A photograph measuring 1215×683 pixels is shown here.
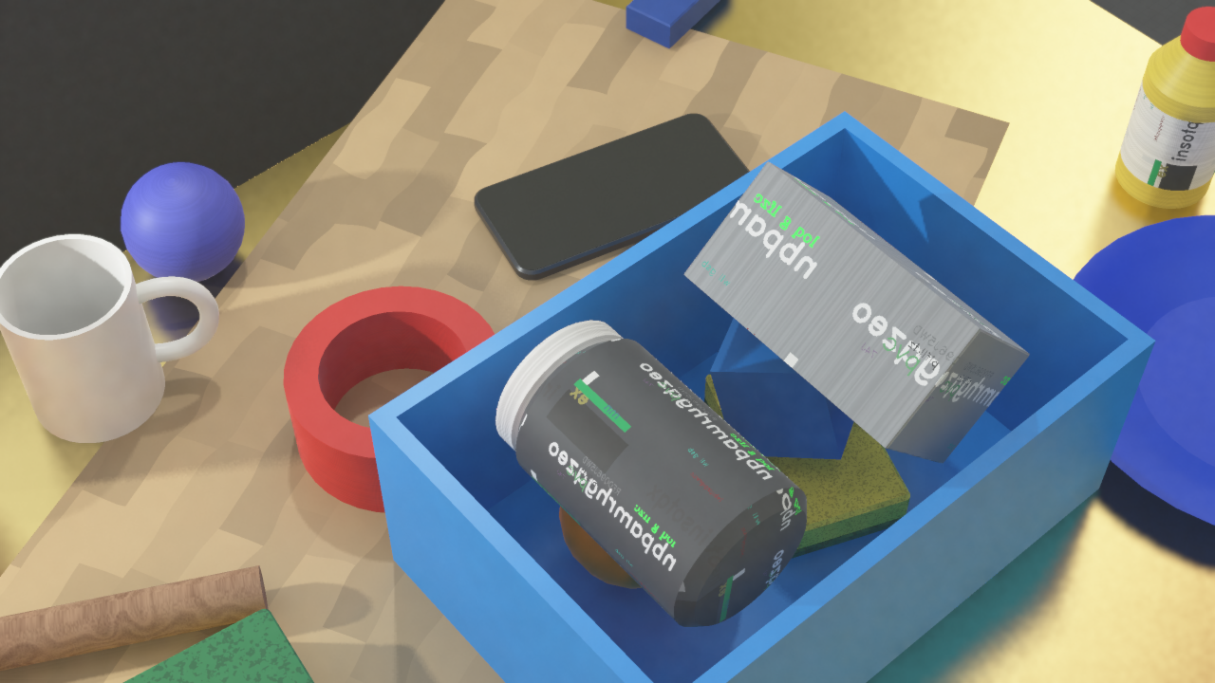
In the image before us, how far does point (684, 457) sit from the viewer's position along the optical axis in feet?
2.39

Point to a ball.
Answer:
(182, 222)

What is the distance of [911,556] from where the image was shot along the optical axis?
0.76 metres

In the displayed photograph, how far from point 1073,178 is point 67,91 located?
738 millimetres

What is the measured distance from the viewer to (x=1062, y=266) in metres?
1.00

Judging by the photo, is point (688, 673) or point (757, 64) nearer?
point (688, 673)

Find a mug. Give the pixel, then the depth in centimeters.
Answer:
[98, 359], 87.5 centimeters

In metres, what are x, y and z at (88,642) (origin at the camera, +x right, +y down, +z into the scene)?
(-0.243, 0.141, 0.827)

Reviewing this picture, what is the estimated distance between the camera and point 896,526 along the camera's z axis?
2.446 ft

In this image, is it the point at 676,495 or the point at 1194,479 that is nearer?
the point at 676,495

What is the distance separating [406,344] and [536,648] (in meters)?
0.23

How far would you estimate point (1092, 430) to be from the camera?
0.83 m

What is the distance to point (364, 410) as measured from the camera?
934 millimetres

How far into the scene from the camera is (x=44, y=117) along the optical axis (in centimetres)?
131.7

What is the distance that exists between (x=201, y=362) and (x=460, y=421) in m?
0.20

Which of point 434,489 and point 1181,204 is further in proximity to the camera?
point 1181,204

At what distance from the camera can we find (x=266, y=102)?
146.9 centimetres

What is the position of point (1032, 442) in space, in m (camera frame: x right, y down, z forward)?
(0.187, 0.045, 0.778)

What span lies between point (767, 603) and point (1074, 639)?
148 millimetres
